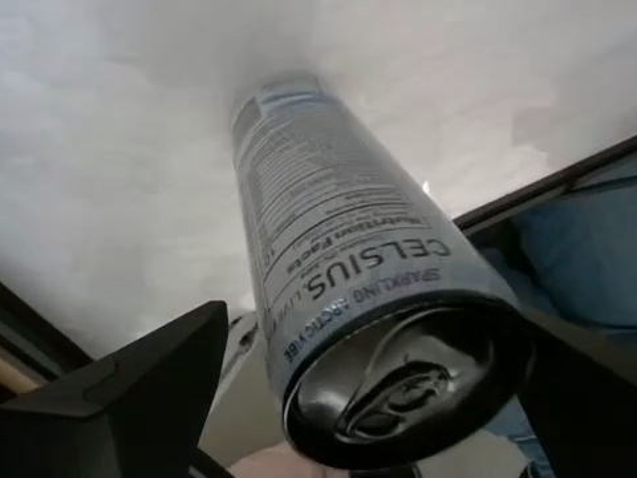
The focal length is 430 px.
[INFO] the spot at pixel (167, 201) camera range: 9.1 inches.
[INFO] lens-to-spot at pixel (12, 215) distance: 8.5 inches.
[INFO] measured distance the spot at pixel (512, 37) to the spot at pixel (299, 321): 8.0 inches.
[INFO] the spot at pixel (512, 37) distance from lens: 8.6 inches.
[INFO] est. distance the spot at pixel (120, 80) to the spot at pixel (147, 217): 2.8 inches.
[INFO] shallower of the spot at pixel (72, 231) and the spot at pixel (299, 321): The spot at pixel (299, 321).
